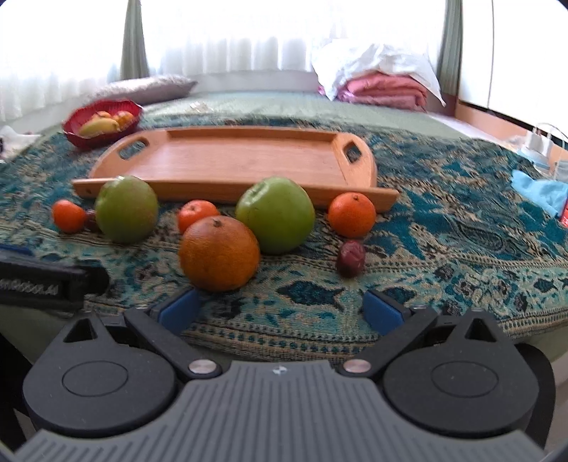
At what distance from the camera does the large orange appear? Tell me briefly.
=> Roughly 15.1 centimetres from the viewpoint.
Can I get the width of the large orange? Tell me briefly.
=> Probably around 5.2 centimetres.
